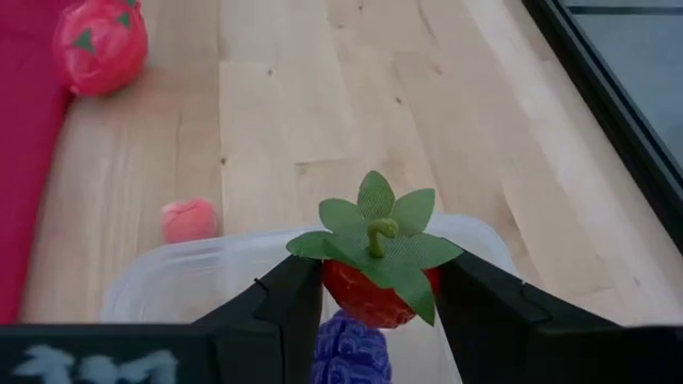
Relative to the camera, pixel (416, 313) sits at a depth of 79 mm.
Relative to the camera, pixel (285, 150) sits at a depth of 233 mm.
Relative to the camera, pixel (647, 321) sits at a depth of 211 mm.
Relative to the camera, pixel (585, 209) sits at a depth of 243 mm.
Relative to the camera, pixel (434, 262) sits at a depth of 86 mm.
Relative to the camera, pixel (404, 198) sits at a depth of 92 mm.
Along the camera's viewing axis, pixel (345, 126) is 249 mm out.
